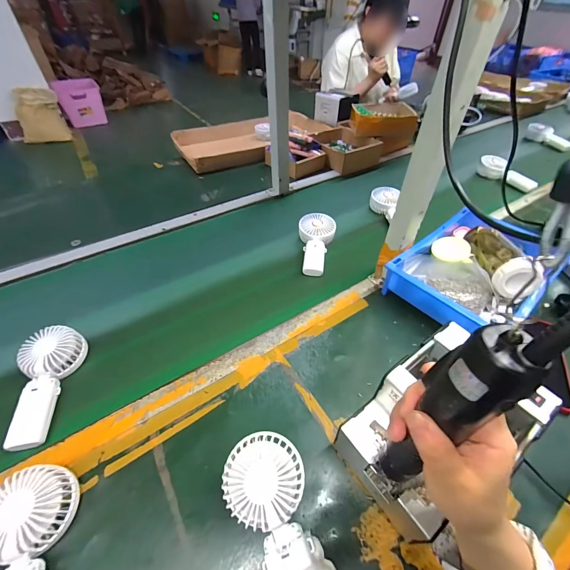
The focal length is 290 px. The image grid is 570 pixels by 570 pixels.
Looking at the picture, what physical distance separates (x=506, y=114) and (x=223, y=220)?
1.375 m

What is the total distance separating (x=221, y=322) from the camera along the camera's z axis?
58.2 centimetres

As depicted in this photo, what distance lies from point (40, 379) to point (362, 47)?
5.564 feet

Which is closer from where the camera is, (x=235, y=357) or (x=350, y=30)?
(x=235, y=357)

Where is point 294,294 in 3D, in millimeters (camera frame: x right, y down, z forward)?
(20, 19, 604)

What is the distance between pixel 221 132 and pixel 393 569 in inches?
49.60

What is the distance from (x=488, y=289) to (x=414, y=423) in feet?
1.260

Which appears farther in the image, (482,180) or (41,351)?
(482,180)

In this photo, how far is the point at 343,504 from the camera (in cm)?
35.4

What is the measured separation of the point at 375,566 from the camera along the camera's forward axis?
0.316m

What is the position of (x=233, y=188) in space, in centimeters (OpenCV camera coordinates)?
(-15.9, -29.5, 88.6)

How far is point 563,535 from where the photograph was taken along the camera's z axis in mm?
340

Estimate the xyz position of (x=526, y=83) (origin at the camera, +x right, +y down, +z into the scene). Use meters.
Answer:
(1.266, -1.056, 1.513)

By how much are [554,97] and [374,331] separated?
66.09 inches

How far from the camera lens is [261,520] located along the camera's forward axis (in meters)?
0.286

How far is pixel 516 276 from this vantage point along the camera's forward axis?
45.3 cm

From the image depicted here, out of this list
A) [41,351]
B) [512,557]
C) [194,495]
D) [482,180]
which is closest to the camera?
[512,557]

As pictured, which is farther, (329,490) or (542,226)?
(542,226)

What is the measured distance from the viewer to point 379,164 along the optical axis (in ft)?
3.320

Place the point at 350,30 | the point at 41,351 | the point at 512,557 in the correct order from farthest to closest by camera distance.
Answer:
1. the point at 350,30
2. the point at 41,351
3. the point at 512,557

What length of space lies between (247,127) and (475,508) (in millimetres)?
1236

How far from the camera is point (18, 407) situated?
41.2 cm

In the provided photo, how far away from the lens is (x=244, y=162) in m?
0.970
